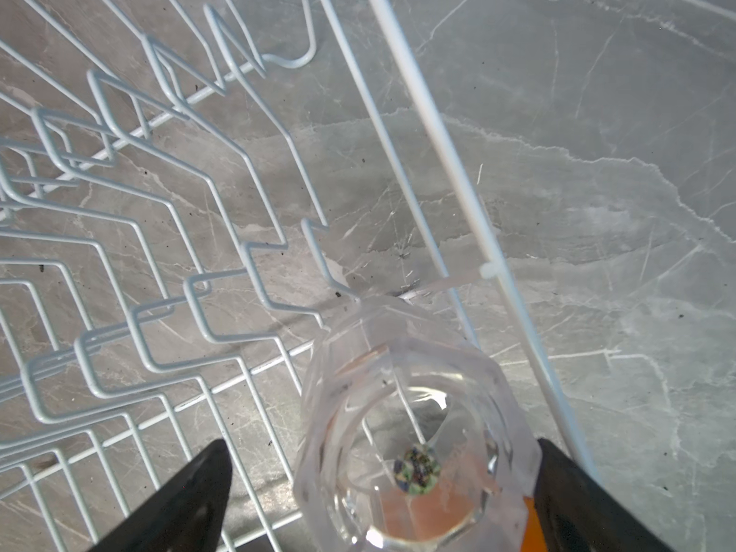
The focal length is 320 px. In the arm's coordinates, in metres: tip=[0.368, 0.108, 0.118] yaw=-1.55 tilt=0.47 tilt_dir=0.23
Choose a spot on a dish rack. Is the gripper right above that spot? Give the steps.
Dish rack: pixel (70, 443)
Where the gripper would land: (392, 358)
Gap right in the image: about -0.220 m
Gap up in the image: about -0.058 m
Image right, in the arm's axes = (cos(yaw), sin(yaw)) = (cos(-1.55), sin(-1.55)) = (0.021, -1.000)
Image up, in the arm's axes = (-sin(yaw), cos(yaw)) = (1.000, 0.021)
Move = gap right * image right + gap up * image up = -0.220 * (0.021, -1.000) + (-0.058) * (1.000, 0.021) = (-0.063, 0.219) m
Goal = tip + move = (0.368, 0.108) + (-0.063, 0.219) = (0.305, 0.327) m
Distance to move = sqrt((-0.063)^2 + 0.219^2) = 0.228 m
Lined up (within 0.02 m)? 0.228 >= 0.02, so no
